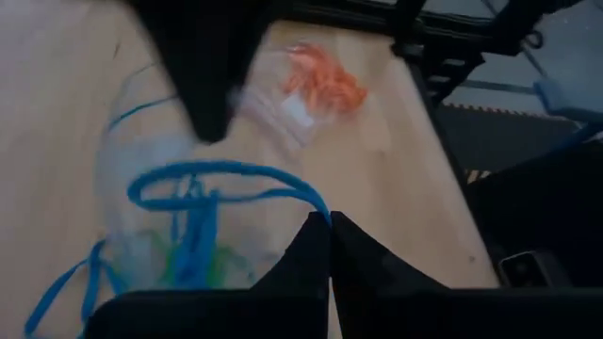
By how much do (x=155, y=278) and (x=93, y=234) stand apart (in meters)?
0.066

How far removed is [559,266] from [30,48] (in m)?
0.598

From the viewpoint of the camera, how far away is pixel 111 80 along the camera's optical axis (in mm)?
338

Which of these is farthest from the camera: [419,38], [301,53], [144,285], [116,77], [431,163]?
[419,38]

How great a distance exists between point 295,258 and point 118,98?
1.122 feet

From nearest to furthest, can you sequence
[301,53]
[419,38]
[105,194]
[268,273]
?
[268,273], [105,194], [301,53], [419,38]

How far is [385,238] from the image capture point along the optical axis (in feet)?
1.051

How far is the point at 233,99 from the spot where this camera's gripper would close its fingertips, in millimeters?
68

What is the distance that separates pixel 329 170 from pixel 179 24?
0.840 ft

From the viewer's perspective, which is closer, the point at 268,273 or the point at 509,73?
the point at 268,273

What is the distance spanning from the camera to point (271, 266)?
27.7 cm

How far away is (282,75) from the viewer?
400 millimetres

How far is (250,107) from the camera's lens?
0.365m

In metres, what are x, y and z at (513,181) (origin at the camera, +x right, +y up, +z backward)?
(0.276, -0.012, -0.396)

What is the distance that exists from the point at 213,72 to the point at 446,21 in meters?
0.589

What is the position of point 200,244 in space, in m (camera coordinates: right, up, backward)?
(-0.091, -0.064, -0.268)

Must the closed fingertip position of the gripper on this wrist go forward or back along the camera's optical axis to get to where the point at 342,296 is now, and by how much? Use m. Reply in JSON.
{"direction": "back", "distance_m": 0.026}

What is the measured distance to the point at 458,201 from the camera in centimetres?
37.2

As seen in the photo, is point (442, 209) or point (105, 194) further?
point (442, 209)

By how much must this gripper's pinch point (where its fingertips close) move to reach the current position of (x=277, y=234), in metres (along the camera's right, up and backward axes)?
(-0.035, -0.041, -0.183)

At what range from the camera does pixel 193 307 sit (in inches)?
1.38

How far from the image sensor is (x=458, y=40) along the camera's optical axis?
1.804ft

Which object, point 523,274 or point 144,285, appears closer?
point 144,285

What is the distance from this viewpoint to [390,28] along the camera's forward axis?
1.712 ft

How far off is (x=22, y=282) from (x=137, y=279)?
7.8 centimetres

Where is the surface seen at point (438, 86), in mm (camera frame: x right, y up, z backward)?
(281, 180, -633)

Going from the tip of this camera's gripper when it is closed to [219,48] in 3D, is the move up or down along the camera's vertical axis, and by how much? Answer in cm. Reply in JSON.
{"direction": "up", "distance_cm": 6.5}
